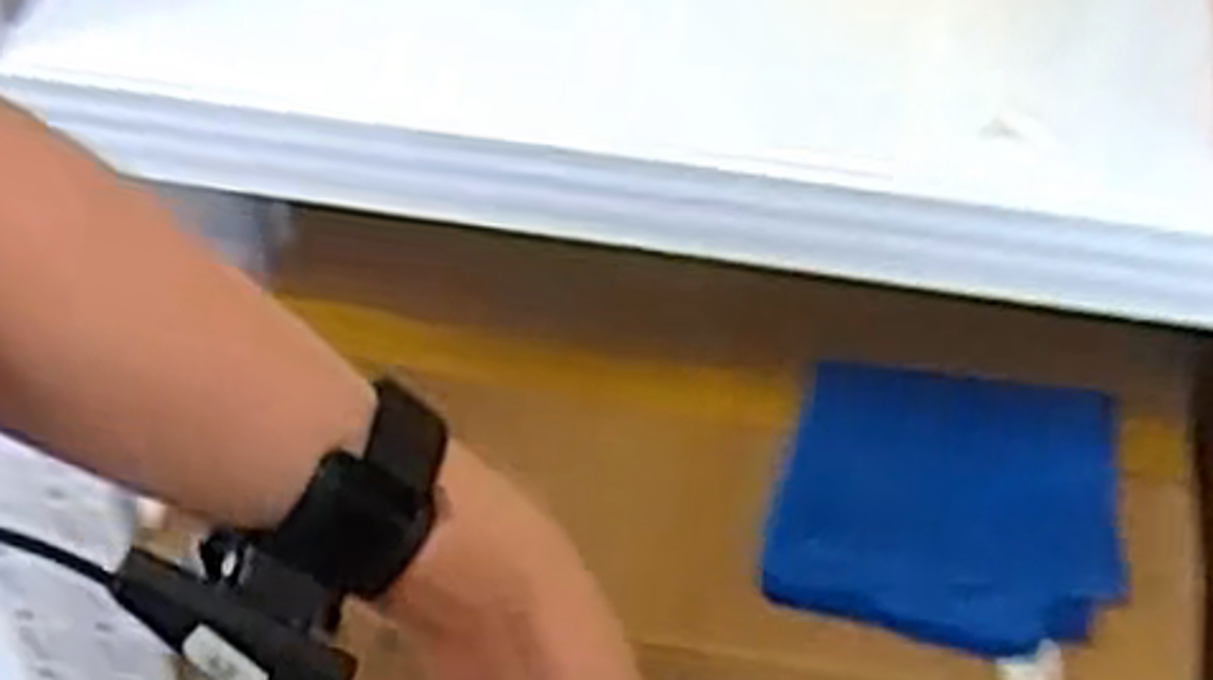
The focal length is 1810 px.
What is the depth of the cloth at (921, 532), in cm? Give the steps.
Endpoints: (758, 548), (1125, 548)
Real size ≈ 20.6 cm
Size in the image = 1125 - 758 = 367 px
Depth = focal length · real size / size in the image = 1810 · 20.6 / 367 = 101.6 cm
